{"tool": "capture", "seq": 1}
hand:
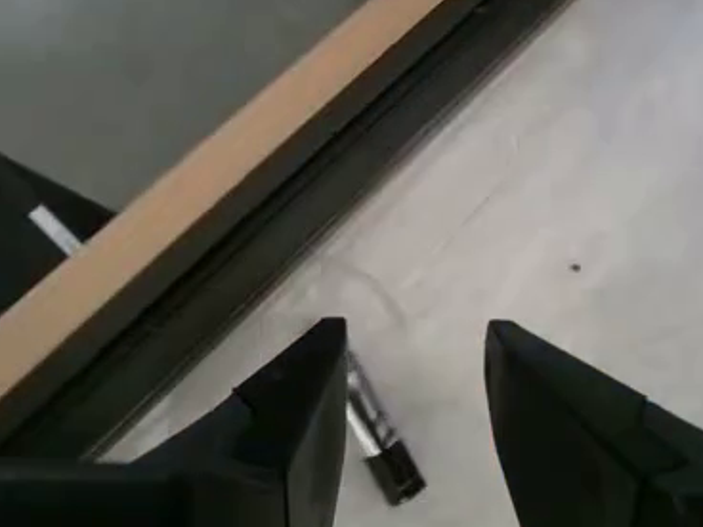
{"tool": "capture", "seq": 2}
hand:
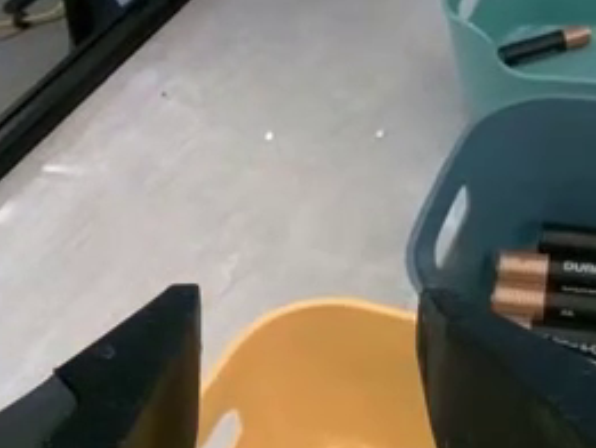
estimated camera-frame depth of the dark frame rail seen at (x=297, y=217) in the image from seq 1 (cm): 14
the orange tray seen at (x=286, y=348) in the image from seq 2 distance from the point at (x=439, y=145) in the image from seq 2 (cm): 17
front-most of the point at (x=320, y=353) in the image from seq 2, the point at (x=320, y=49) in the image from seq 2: point at (x=320, y=353) in the image from seq 2
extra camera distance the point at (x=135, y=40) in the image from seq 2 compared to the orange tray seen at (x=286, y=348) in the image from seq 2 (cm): 26
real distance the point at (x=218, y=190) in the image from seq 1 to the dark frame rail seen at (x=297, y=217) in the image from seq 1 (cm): 2
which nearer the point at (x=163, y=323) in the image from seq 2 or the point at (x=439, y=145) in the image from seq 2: point at (x=163, y=323) in the image from seq 2
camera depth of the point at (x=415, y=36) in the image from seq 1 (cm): 15
